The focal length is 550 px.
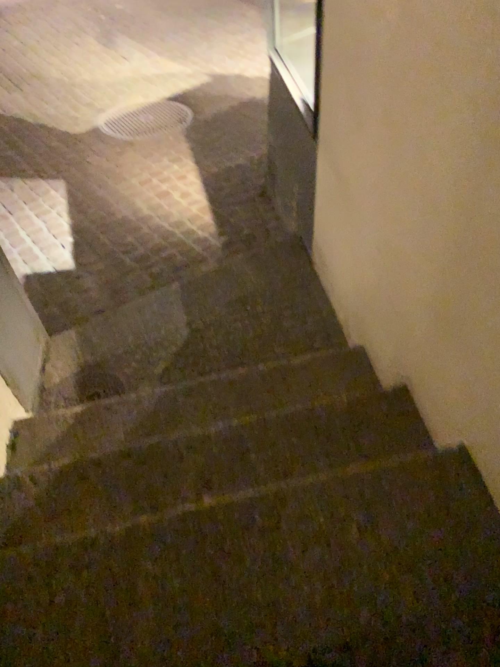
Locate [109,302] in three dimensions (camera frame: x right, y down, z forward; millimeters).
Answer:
(-684, -119, 2693)

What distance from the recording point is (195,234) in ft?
10.3

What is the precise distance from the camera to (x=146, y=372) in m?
2.22

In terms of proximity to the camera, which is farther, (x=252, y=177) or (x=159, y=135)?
(x=159, y=135)

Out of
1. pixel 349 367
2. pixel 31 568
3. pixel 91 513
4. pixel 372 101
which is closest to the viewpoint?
pixel 31 568

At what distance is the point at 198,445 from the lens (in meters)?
1.66

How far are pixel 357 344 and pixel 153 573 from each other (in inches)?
51.0

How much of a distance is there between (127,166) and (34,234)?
36.2 inches

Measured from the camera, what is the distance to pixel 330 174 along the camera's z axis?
2137 millimetres

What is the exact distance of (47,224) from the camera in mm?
3250

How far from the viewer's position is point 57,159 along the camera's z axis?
3.88 metres

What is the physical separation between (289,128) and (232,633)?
2333mm

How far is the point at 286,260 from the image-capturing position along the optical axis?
9.06 feet

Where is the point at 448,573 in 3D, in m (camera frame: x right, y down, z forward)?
(0.41, 0.50, 1.12)

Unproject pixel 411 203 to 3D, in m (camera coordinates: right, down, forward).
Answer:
(0.42, -0.32, 1.41)

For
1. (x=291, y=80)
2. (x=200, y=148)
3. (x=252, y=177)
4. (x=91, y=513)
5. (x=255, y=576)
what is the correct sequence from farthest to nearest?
(x=200, y=148), (x=252, y=177), (x=291, y=80), (x=91, y=513), (x=255, y=576)

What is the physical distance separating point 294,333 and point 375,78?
1117 mm

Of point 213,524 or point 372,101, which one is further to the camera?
point 372,101

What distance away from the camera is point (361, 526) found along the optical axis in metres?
1.21

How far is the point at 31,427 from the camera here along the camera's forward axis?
6.35ft

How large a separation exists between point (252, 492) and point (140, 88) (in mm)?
4387

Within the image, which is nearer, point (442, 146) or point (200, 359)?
point (442, 146)

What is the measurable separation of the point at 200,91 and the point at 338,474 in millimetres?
4256
